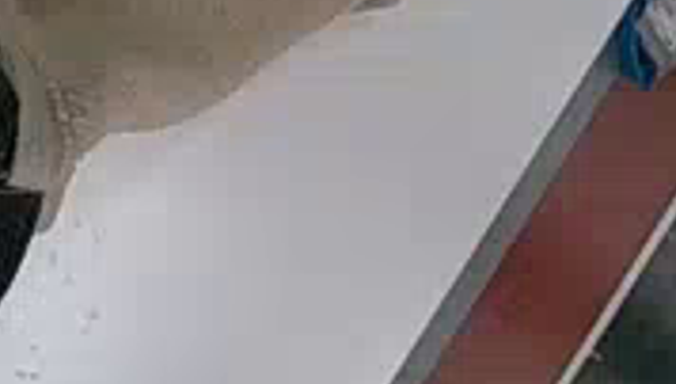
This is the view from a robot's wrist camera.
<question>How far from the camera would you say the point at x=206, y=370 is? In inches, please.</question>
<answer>17.3</answer>
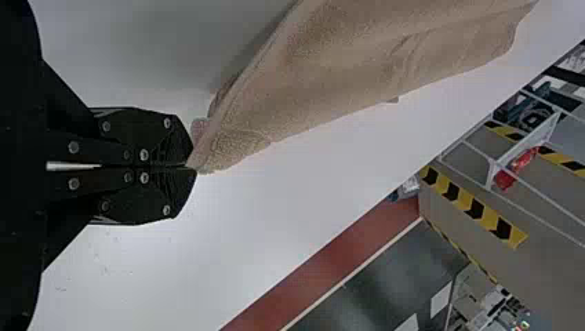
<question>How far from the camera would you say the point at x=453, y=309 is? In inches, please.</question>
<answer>325.7</answer>
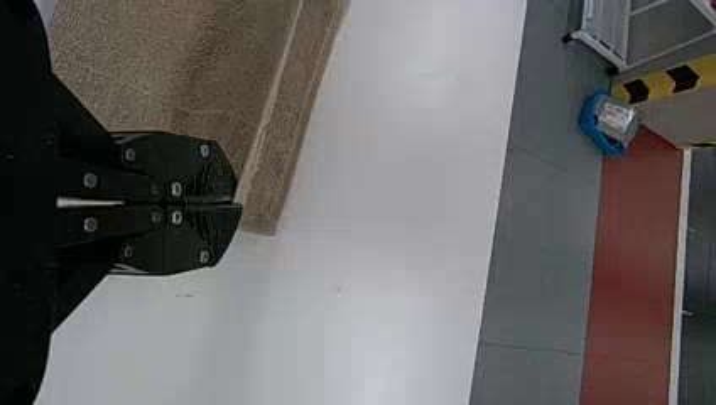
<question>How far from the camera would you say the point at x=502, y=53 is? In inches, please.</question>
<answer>15.7</answer>
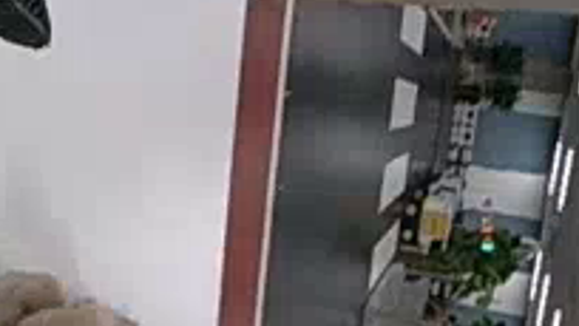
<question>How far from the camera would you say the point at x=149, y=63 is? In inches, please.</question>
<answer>17.6</answer>
